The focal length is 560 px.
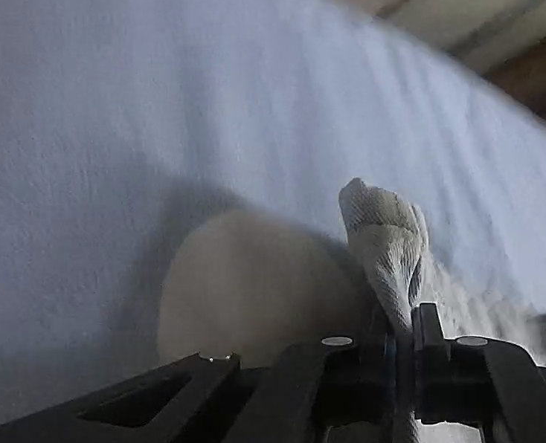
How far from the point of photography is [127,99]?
173mm

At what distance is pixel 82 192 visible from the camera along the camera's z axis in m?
0.151

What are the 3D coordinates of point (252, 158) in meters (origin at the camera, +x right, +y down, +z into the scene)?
(-0.008, -0.022, 0.202)

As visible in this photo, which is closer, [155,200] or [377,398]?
[377,398]

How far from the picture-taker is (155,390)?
0.091 m

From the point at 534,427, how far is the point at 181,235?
119mm

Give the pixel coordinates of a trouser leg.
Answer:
[385, 241]

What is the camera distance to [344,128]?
0.256 m

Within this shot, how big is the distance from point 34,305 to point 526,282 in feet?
0.976

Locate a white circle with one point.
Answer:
[236,285]

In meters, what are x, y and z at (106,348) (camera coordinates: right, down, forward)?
(-0.044, 0.032, 0.137)

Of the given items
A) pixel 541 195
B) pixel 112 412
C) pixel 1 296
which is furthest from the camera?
pixel 541 195

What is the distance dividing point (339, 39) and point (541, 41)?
0.905m

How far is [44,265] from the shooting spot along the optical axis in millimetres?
135

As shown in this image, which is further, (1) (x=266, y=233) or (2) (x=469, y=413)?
(1) (x=266, y=233)

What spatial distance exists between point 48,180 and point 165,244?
39mm

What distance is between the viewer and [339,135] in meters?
0.250

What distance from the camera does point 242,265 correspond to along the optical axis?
6.78 inches

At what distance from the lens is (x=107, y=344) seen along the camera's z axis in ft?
0.451
